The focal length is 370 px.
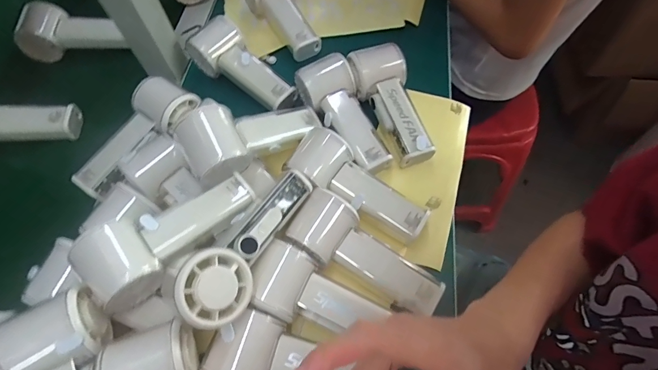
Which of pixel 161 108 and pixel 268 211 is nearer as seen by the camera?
pixel 268 211

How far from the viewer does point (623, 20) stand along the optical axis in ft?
2.996

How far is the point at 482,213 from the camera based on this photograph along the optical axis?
1038 millimetres

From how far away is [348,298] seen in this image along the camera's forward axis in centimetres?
32.4

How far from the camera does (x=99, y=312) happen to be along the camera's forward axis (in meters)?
0.291

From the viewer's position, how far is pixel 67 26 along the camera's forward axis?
0.509 metres

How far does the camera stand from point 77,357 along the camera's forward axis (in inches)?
10.49

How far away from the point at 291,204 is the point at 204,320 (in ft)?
0.397

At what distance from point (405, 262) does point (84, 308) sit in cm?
26.6

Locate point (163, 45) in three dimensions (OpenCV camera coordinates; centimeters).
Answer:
(-20.0, -16.9, 44.5)

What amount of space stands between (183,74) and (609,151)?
4.523 ft

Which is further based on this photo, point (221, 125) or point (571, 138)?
point (571, 138)

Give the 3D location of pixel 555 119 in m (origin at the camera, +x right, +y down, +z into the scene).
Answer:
(0.747, -0.217, 1.215)

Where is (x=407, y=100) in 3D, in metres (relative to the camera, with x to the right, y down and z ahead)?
(0.090, -0.097, 0.424)

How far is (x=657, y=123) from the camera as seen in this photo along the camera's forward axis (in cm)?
111.9

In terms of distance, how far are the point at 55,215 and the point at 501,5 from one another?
65.2 centimetres

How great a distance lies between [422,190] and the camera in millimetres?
406

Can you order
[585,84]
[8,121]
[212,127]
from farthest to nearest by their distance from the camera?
[585,84]
[8,121]
[212,127]

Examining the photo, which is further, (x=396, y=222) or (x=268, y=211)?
(x=396, y=222)

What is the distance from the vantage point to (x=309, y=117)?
416mm

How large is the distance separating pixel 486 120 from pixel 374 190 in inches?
19.06

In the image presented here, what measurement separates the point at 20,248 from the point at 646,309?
65.2cm

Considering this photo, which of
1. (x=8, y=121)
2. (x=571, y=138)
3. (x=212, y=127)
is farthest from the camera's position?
(x=571, y=138)
